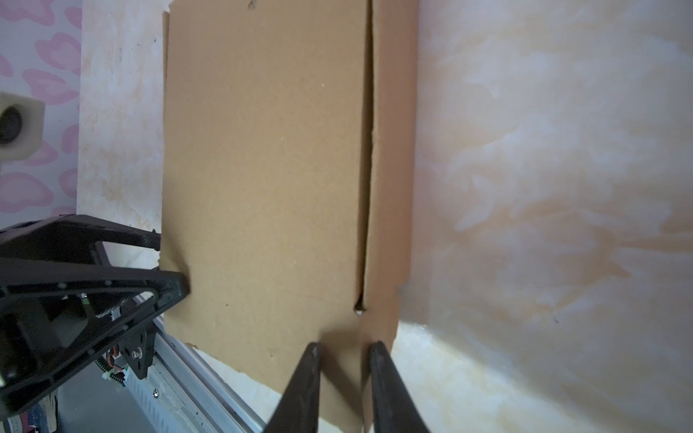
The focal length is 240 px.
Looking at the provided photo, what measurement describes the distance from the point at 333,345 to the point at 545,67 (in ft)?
0.46

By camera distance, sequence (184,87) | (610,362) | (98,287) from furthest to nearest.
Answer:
(184,87) → (98,287) → (610,362)

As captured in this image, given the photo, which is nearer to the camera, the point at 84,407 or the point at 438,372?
the point at 438,372

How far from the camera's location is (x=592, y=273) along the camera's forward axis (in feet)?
0.32

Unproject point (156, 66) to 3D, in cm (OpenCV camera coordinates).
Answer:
(-21.2, -15.9, 27.2)

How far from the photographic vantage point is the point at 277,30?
110 mm

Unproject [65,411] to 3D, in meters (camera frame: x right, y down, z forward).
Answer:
(-0.593, 0.385, 0.514)

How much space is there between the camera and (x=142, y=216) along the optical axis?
305 millimetres

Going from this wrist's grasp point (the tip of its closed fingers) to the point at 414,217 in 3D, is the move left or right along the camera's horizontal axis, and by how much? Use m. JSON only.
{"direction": "right", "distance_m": 0.039}

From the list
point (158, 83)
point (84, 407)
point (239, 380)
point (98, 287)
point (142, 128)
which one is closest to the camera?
point (98, 287)

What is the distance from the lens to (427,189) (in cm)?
12.8

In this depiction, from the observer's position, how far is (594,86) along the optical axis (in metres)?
0.10

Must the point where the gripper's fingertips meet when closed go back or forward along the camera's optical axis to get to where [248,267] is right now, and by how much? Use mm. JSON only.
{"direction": "forward", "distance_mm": 26}

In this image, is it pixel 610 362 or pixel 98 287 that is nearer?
pixel 610 362

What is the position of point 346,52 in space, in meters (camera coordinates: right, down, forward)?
(0.001, -0.060, 0.093)

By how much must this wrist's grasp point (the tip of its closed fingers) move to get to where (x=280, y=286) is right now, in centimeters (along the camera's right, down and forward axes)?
(-2.8, -2.1, 1.6)

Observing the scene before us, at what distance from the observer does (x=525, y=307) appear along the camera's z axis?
0.11 meters

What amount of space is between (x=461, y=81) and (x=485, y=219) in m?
0.06

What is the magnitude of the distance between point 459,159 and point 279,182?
0.09 m

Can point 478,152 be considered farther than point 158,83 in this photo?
No

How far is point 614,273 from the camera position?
0.307 feet

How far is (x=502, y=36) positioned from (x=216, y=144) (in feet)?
0.48

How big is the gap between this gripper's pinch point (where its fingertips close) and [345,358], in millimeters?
2

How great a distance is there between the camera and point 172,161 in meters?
0.15

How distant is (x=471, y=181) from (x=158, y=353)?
0.38 metres

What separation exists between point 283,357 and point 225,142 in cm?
10.4

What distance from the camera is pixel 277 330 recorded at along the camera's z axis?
0.11 metres
